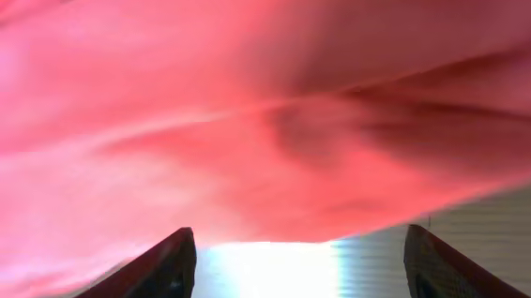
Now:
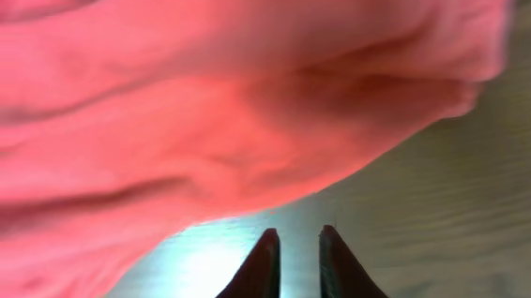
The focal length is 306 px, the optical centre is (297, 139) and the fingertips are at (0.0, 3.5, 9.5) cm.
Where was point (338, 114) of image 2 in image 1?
[391, 155]
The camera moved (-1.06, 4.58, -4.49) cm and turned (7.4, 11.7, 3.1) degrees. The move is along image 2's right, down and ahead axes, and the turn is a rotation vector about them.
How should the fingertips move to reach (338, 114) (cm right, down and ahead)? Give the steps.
Match in image 1: (391, 155)
Lens distortion: small
Corrected for the turn = (391, 155) rotated by (-7.4, -11.7, -3.1) degrees = (328, 190)
Parallax in y = 190 - 114 = 76 px
Pixels from centre = 190 - 139 = 51 px
Depth = (focal length * move down - pixels from centre * move ahead) / parallax = (306 * 4.58 - 51 * (-4.49)) / 76 = (1401.48 - (-228.99)) / 76 = 1630.47 / 76 = 21.5 cm
Right of the camera = (x - centre x) * depth / focal length = (338 - 297) * 21.5 / 306 = 2.9 cm
Down from the camera = (y - centre y) * depth / focal length = (114 - 139) * 21.5 / 306 = -1.8 cm
From the fingertips = (right, down, depth) - fingertips = (2.9, -1.8, 21.5) - (0.0, 3.5, 9.5) = (2.9, -5.3, 12.0) cm
Between the fingers? no
